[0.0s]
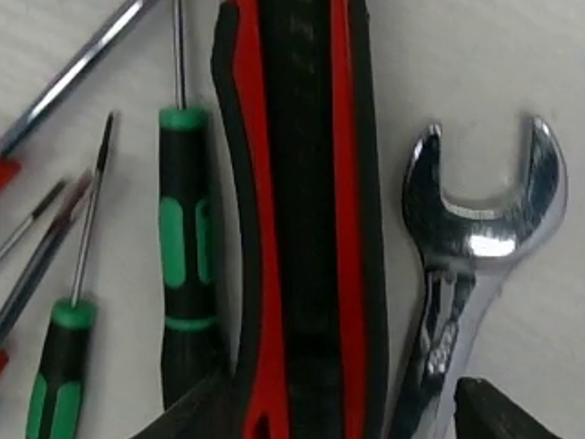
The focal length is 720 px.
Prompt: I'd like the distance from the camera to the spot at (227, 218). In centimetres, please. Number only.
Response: 17.2

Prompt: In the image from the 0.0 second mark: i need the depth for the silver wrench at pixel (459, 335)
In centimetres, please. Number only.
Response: 17.9

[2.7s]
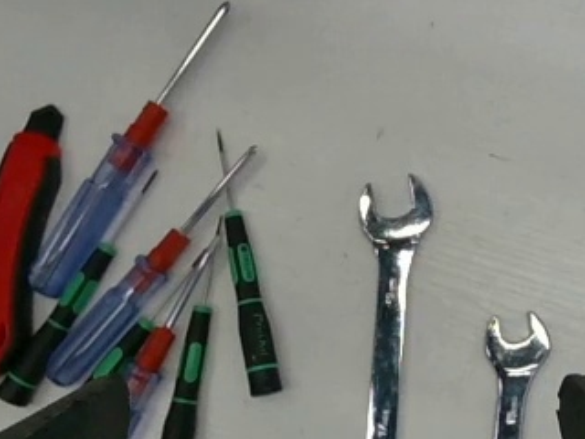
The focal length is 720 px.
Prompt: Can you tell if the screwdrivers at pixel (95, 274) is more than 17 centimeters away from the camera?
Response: yes

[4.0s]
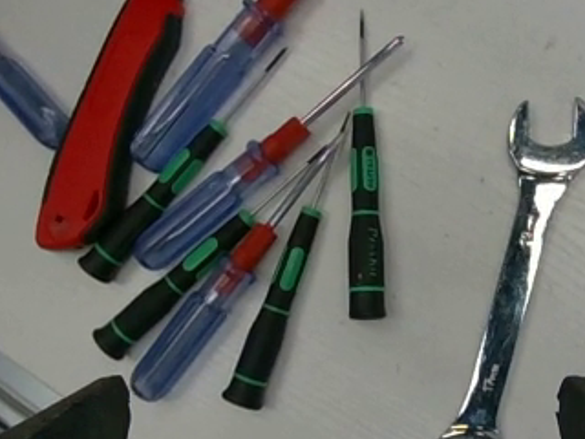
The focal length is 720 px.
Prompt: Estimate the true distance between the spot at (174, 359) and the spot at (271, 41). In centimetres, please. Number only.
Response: 15.9

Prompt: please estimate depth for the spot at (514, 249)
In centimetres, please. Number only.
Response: 31.2

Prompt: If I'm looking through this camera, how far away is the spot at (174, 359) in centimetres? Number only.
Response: 34.3

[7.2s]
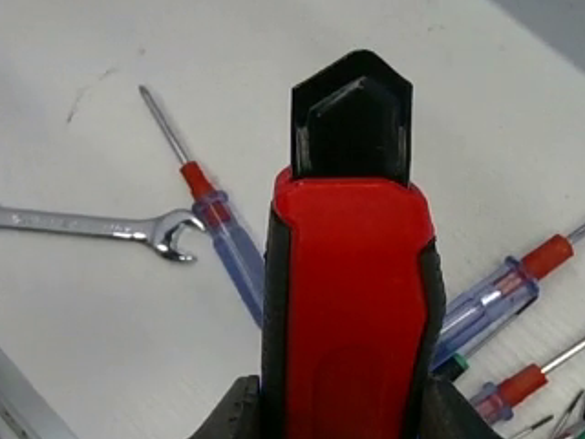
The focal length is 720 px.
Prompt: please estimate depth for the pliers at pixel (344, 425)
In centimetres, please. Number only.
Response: 13.0

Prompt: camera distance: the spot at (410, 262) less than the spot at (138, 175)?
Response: yes

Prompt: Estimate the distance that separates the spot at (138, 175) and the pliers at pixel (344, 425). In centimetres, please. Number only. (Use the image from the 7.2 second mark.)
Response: 29.8

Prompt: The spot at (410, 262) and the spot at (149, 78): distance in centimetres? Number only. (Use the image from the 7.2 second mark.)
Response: 32.9

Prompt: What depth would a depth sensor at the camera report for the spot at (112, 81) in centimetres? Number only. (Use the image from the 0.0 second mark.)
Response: 16.4

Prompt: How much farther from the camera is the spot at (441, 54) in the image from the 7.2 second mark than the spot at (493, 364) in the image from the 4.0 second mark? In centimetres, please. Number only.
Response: 8.5

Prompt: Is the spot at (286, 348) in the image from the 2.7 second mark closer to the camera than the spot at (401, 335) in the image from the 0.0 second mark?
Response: no

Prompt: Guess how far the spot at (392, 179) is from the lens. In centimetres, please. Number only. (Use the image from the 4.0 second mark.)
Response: 33.4

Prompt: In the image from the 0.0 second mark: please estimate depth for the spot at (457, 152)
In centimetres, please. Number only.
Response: 16.4

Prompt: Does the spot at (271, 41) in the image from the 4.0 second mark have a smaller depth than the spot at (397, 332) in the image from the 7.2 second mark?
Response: no

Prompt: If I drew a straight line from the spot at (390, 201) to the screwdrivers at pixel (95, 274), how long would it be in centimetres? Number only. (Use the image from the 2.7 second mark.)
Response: 16.2

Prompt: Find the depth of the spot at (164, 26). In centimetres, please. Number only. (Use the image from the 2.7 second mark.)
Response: 42.4

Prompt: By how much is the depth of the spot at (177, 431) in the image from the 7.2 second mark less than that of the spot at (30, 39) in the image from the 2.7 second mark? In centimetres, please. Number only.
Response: 7.9

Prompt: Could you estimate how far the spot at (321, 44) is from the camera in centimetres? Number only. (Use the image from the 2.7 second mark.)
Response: 40.2

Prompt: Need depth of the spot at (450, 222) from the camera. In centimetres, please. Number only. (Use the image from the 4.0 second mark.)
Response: 32.3

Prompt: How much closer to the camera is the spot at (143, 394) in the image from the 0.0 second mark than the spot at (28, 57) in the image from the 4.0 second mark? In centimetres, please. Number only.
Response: 21.1

